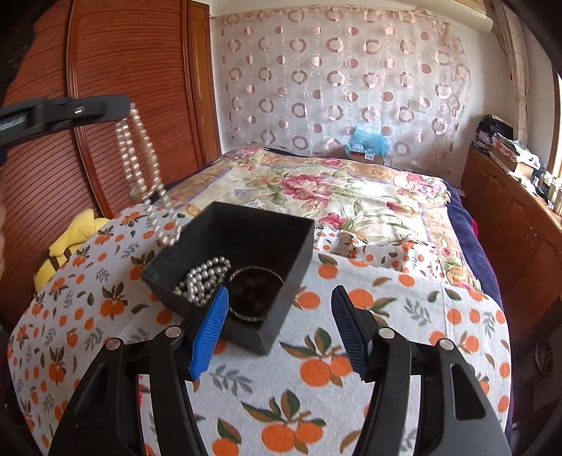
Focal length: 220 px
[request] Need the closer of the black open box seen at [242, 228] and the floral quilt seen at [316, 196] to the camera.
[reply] black open box
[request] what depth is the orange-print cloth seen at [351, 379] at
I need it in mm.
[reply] 143
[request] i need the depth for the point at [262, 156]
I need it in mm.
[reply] 1295
